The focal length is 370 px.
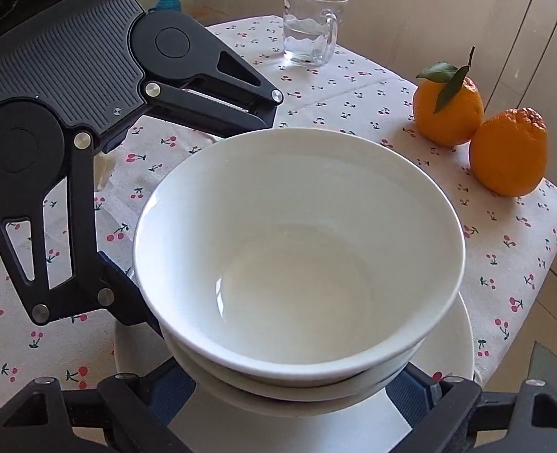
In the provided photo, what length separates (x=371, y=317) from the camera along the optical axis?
0.129 metres

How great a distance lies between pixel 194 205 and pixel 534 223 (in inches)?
12.95

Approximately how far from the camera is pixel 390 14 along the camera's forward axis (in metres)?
1.040

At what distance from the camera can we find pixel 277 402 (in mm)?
93

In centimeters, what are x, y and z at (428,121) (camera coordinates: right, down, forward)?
(14.9, -10.9, 34.6)

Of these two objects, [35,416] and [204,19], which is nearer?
[35,416]

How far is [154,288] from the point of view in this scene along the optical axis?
0.098 metres

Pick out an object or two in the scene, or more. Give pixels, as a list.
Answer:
- glass mug (310, 30)

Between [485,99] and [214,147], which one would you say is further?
[485,99]

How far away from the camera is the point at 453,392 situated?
7.8 centimetres

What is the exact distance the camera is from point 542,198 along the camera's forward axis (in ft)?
1.095

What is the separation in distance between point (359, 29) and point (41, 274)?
131.4 cm

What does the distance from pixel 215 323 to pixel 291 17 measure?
409 millimetres

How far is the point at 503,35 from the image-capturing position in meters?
0.798

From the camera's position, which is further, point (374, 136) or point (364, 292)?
point (374, 136)

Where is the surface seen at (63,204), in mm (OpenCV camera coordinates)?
(-173, -22, 266)

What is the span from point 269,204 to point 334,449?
0.402 ft

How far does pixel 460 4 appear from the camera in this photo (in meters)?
0.844
